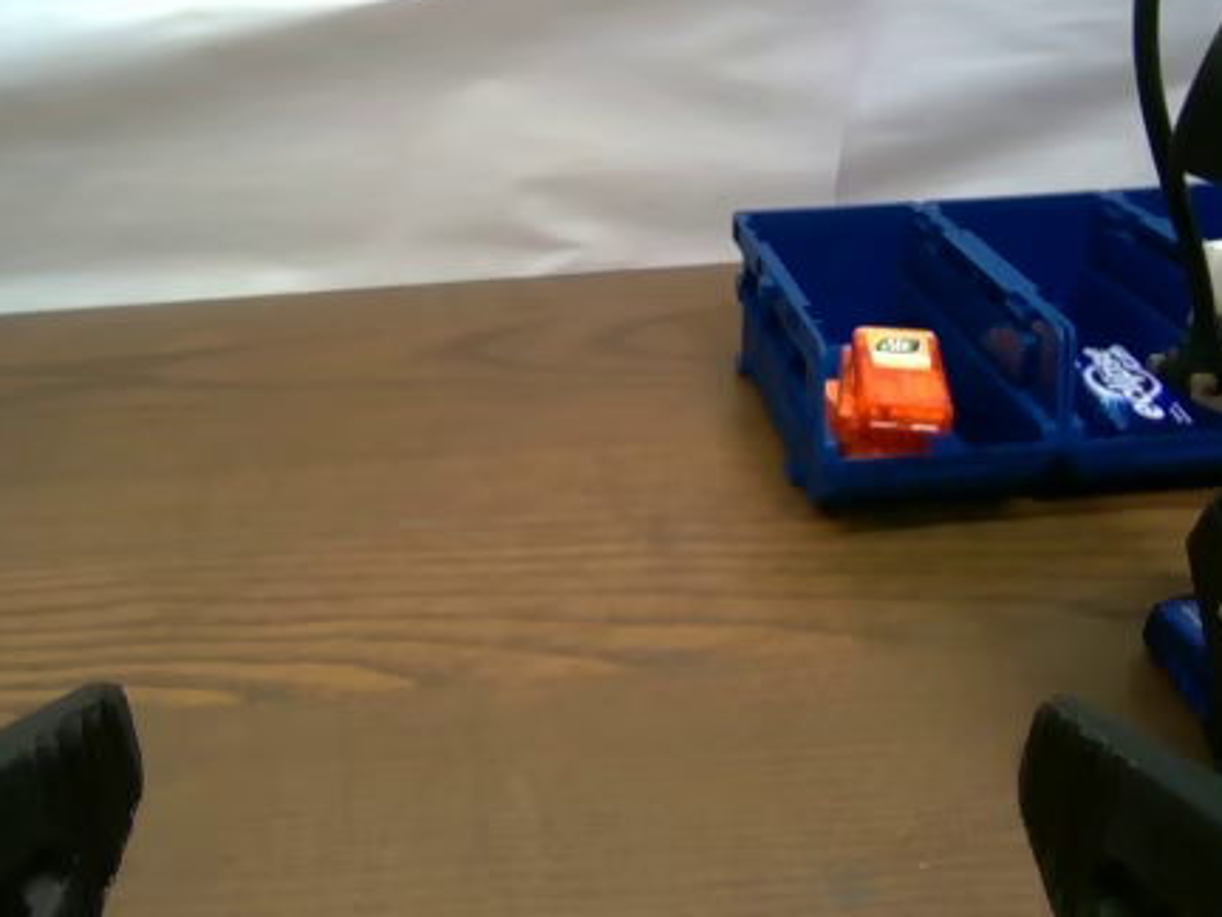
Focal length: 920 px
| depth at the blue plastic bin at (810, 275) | 48.9 cm |
